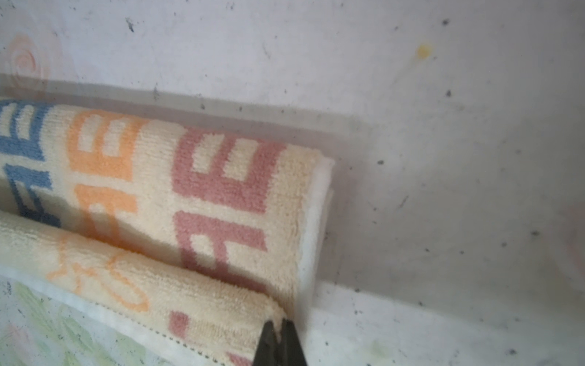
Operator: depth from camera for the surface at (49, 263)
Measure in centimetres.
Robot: Close to 11.0 centimetres.
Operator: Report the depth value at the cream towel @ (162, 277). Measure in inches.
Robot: 3.8 inches, roughly.
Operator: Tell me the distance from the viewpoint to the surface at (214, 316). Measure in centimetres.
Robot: Looks like 9.3 centimetres.
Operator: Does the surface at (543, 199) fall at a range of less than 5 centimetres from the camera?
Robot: no
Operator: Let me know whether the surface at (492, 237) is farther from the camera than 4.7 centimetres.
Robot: yes
